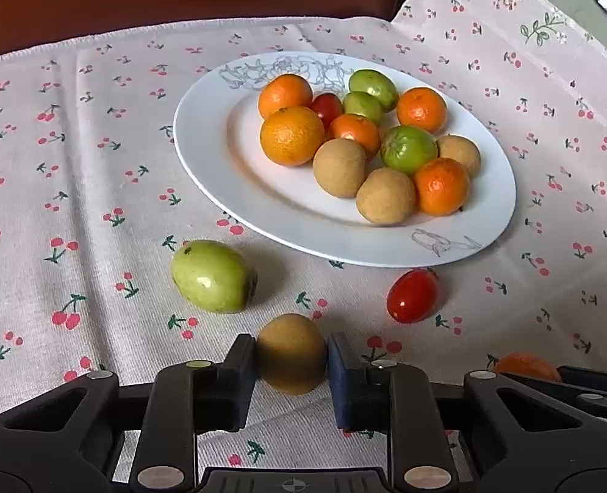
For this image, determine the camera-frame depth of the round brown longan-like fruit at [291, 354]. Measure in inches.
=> 5.6in
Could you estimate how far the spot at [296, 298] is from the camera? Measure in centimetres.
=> 19.4cm
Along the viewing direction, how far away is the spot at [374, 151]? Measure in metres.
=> 0.243m
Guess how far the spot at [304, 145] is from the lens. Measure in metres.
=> 0.225m
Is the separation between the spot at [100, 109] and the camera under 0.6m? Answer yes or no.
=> yes
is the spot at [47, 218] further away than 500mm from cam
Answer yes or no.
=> no
